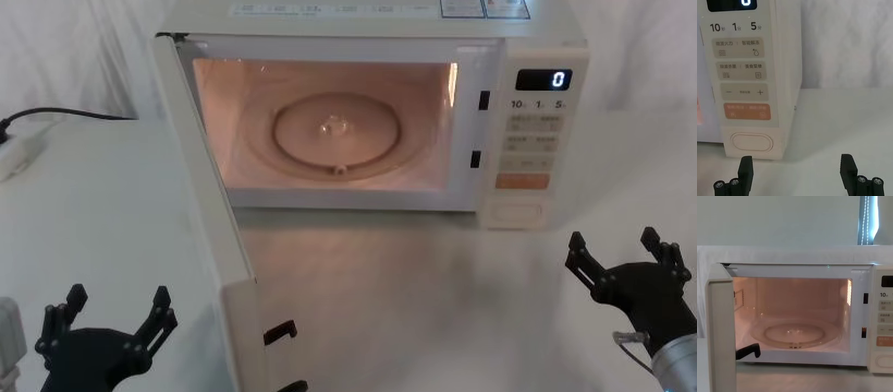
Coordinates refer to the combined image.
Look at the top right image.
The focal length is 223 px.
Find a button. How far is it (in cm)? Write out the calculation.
Pixel: (752, 141)
Edges: (731, 140), (773, 143)
Size in pixels = √((773 - 731)² + (143 - 140)²) = 42 px
Actual size ≈ 5.6 cm
Distance from the camera = focal length × actual size / size in pixels = 223 × 5.6 / 42 = 29.7 cm
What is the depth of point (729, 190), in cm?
14.7
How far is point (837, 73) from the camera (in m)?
0.591
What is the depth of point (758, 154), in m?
0.297
